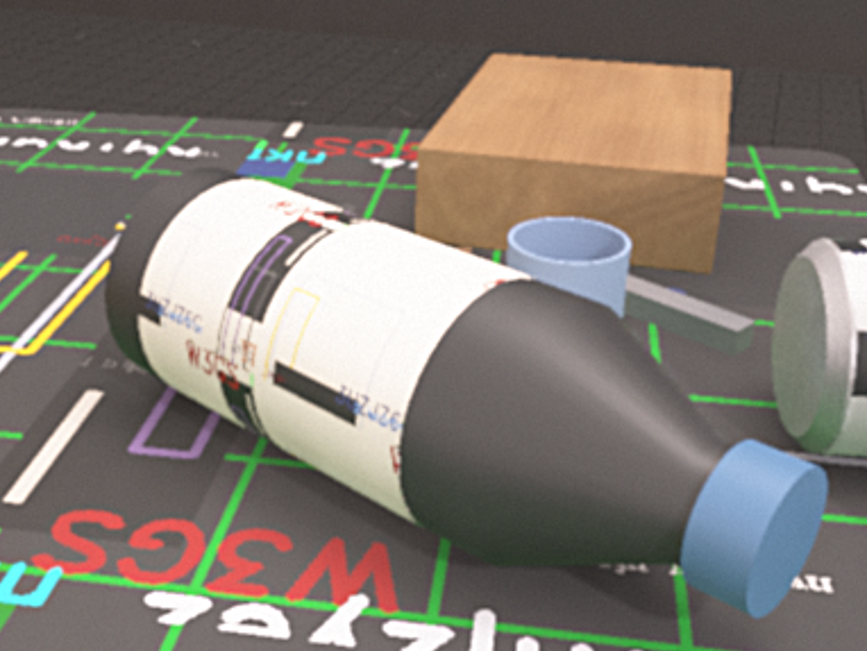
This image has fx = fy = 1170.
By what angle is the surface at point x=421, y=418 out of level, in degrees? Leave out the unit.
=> 69
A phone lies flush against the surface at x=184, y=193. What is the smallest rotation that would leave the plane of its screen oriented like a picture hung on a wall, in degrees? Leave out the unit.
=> 73
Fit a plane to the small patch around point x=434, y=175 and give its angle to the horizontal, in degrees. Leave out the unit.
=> 90
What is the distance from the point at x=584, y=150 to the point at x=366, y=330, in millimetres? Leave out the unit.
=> 181
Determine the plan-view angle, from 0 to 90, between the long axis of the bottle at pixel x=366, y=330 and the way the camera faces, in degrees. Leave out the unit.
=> 50
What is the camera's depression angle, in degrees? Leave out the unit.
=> 27
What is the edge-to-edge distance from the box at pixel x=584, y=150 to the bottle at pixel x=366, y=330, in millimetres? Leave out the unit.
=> 85
